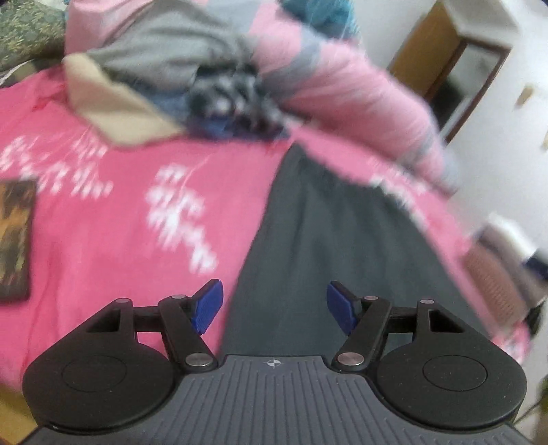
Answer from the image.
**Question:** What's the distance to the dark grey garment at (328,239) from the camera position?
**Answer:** 0.366 metres

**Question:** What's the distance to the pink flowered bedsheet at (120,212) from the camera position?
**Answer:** 0.240 metres

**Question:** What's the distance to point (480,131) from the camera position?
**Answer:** 1.490 metres

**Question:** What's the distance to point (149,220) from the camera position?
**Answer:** 0.253 metres

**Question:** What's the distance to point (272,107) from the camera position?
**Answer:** 0.491 metres

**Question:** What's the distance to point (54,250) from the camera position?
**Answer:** 0.168 metres

